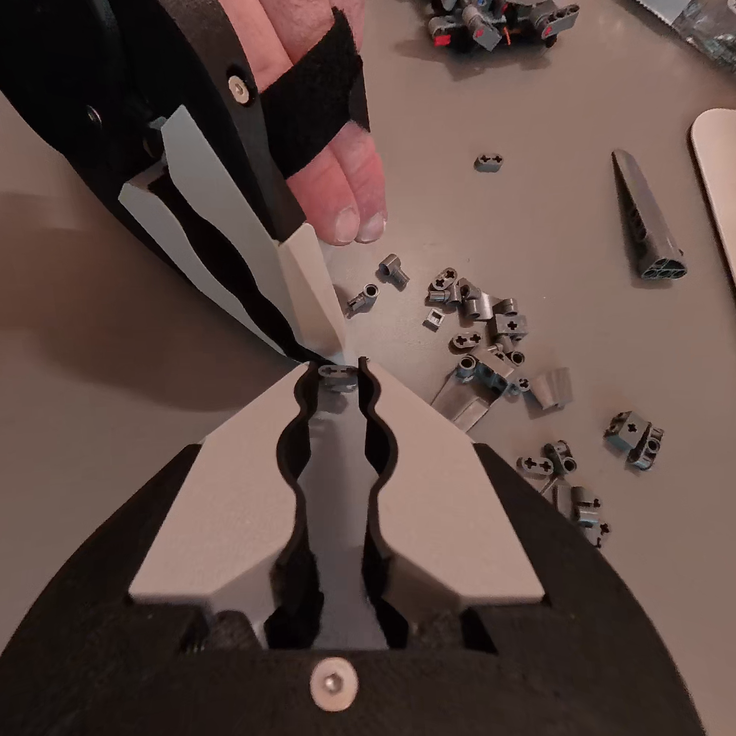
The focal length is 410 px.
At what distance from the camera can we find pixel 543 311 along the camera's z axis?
21.9 centimetres

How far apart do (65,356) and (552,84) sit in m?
0.312

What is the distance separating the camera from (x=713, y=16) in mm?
303

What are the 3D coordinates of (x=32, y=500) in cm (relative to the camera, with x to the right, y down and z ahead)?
(-12.7, 5.0, 14.0)

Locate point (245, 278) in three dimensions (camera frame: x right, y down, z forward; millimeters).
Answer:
(-48, -33, 156)

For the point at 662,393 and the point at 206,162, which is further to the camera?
the point at 662,393

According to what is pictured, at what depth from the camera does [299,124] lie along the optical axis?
0.123 metres

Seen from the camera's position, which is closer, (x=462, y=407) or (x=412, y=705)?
(x=412, y=705)

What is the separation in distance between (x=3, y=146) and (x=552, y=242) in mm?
274

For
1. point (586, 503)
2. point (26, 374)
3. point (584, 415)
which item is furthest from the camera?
point (584, 415)

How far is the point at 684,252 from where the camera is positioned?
0.253 m

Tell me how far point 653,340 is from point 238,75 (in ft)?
0.740

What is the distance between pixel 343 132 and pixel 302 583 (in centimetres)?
15.9

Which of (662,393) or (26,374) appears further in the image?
(662,393)

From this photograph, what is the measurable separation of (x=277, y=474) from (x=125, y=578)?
1.26 inches

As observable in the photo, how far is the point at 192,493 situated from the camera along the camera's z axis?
3.01 inches

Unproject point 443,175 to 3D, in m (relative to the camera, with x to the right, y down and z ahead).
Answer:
(0.039, -0.102, 0.235)

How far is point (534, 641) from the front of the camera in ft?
0.184

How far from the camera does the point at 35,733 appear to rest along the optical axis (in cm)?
4.1

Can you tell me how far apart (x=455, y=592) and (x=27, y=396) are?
0.176 metres

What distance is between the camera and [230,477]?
0.264 feet

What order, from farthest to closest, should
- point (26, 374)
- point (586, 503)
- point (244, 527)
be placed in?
1. point (586, 503)
2. point (26, 374)
3. point (244, 527)

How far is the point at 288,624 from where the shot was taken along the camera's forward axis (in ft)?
0.475
